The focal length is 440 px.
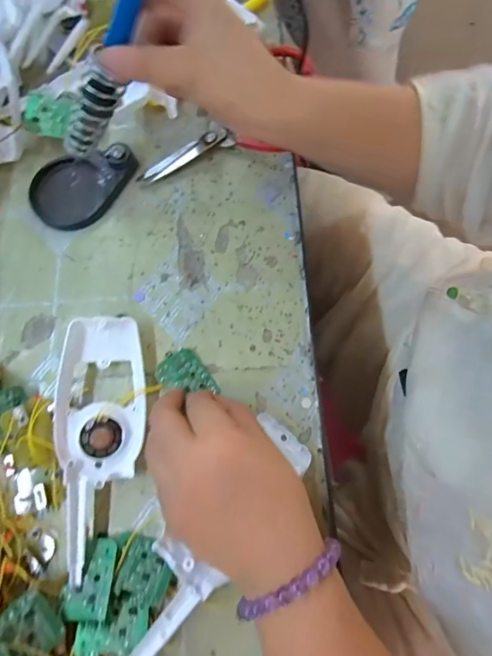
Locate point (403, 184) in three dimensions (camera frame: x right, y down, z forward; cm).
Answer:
(12.0, -11.0, 32.2)

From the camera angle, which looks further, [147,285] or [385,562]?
[385,562]

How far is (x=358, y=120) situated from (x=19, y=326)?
30.0cm

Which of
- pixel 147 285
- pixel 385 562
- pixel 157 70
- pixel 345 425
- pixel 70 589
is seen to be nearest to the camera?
pixel 157 70

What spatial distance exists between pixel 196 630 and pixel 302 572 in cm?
10.5

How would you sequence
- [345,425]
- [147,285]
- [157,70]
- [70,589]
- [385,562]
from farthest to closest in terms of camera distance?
[345,425], [385,562], [147,285], [70,589], [157,70]

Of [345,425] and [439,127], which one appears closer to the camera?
[439,127]

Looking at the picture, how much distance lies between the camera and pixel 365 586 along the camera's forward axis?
1.339 feet

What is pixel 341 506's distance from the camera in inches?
18.90

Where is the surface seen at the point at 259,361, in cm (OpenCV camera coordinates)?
(1.0, 2.4, 33.6)

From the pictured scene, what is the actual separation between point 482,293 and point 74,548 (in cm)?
35.5

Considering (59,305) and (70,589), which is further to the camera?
(59,305)

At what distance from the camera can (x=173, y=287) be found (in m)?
0.35

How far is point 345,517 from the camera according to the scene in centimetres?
46.5

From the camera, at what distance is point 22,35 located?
36.8 cm

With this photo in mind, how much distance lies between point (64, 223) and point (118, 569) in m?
0.26

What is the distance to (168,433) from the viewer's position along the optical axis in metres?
0.26

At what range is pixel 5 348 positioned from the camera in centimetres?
34.8

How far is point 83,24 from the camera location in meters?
0.37

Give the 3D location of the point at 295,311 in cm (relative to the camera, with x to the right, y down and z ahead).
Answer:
(3.9, -1.4, 34.2)

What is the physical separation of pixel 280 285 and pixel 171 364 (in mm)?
104

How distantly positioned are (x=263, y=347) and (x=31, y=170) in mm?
255

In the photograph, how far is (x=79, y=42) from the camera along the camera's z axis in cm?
38.2
